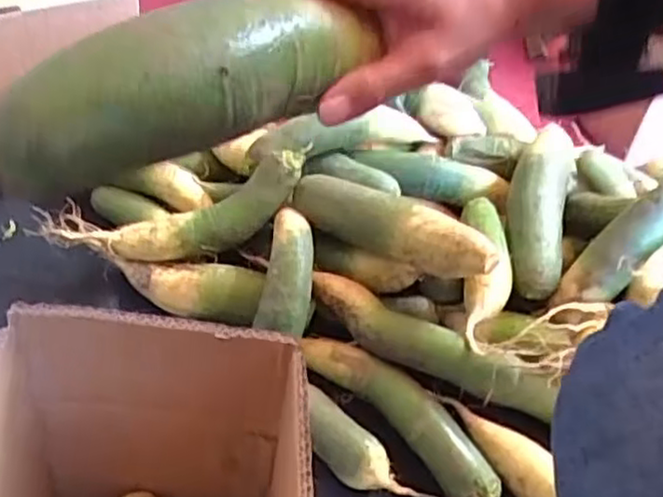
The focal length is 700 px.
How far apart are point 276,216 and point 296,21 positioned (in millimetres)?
479

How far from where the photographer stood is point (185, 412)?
36.8cm

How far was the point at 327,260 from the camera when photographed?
0.798 metres

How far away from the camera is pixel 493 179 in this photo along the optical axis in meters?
0.876

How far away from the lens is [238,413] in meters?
0.365

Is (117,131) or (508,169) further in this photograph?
(508,169)

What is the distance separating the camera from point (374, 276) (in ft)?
2.510

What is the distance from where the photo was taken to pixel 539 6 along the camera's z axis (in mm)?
358

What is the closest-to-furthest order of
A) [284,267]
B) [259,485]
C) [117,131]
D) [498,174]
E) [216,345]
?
1. [117,131]
2. [216,345]
3. [259,485]
4. [284,267]
5. [498,174]

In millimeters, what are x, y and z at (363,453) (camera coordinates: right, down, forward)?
(29, 188, 644)

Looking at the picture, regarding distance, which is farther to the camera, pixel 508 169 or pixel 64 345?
pixel 508 169

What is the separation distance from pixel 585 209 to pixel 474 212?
12.5cm

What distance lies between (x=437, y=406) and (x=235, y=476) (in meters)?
0.310

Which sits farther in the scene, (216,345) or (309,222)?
(309,222)

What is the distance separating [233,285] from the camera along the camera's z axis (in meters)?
0.755

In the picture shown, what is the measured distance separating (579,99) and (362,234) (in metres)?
0.379

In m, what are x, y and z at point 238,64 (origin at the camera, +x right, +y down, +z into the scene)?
(-0.038, -0.075, 0.285)

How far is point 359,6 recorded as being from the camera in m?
0.333

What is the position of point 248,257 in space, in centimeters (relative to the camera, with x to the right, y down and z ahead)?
(-9.4, 1.1, 79.1)

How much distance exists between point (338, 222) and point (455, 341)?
0.176 metres

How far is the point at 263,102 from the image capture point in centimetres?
29.4

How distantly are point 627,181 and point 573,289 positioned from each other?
23.4 cm

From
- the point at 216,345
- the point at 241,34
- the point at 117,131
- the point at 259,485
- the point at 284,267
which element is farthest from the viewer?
the point at 284,267
